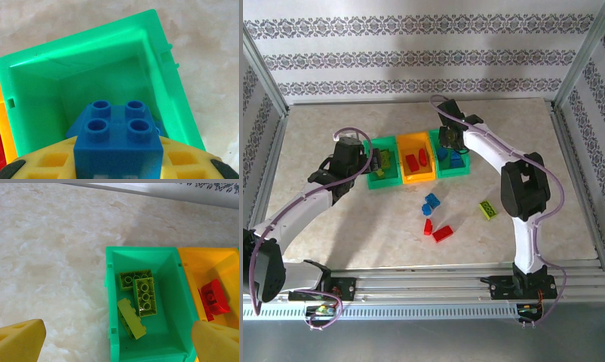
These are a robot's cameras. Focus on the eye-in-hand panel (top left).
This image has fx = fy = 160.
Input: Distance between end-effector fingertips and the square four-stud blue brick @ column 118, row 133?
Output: about 31 millimeters
